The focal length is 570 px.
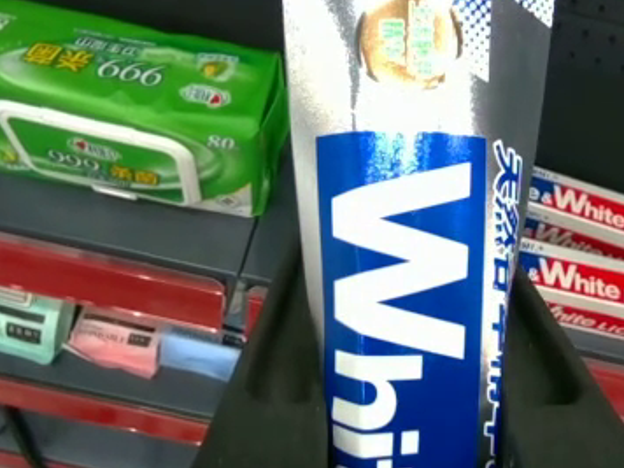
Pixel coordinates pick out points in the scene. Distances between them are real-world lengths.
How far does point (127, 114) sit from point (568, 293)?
11.07 inches

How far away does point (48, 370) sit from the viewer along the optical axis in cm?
74.8

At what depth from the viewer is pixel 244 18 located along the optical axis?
54.0cm

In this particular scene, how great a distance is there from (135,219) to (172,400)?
42.5 centimetres

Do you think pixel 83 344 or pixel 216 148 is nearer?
pixel 216 148

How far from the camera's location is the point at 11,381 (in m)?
0.741

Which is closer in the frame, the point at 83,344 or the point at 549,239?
the point at 549,239

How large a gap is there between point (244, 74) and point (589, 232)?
0.249 m

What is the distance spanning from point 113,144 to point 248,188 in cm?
8.4

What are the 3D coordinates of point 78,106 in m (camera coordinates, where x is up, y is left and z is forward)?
(0.070, 0.128, 0.325)

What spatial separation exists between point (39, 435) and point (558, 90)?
1048mm

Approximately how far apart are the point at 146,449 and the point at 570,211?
3.123ft

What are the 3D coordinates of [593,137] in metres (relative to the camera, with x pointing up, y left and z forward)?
(0.085, -0.249, 0.501)

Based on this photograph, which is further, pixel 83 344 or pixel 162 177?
pixel 83 344

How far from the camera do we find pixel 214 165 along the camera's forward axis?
34.7 cm

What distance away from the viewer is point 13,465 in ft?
3.558

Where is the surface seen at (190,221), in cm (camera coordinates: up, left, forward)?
(0.8, 8.3, 39.9)

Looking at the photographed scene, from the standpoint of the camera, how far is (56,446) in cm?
107.7

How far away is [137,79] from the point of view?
0.331 metres

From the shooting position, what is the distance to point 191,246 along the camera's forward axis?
1.276 ft

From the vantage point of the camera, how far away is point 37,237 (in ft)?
1.263
